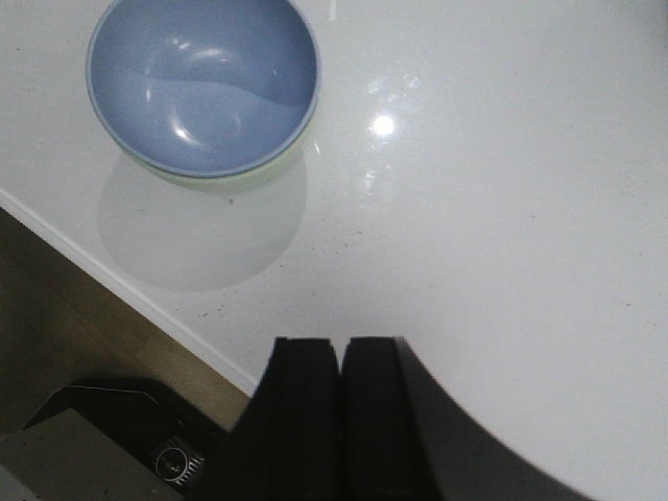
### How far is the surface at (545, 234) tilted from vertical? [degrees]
90 deg

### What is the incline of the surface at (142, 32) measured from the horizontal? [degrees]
76 deg

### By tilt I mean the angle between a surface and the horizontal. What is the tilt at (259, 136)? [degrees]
24 deg

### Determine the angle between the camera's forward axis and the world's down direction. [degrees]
19 deg

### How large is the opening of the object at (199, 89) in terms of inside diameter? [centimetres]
13.1 centimetres

